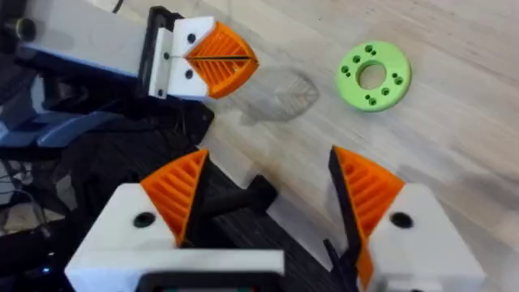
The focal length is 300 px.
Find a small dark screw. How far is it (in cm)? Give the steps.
Position in the image: (144, 219)
Edges: (134, 219), (155, 219)
Apparent size = 155 - 134 = 21 px
Real size ≈ 1.0 cm
Depth = focal length × real size / apparent size = 300 × 1.0 / 21 = 14.3 cm
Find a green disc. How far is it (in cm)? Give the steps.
Position in the image: (375, 53)
Edges: (349, 52), (398, 100)
Apparent size = √((398 - 349)² + (100 - 52)²) = 69 px
Real size ≈ 8.9 cm
Depth = focal length × real size / apparent size = 300 × 8.9 / 69 = 38.7 cm
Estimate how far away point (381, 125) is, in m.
0.388
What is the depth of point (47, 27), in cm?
26.7
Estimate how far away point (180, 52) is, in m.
0.309
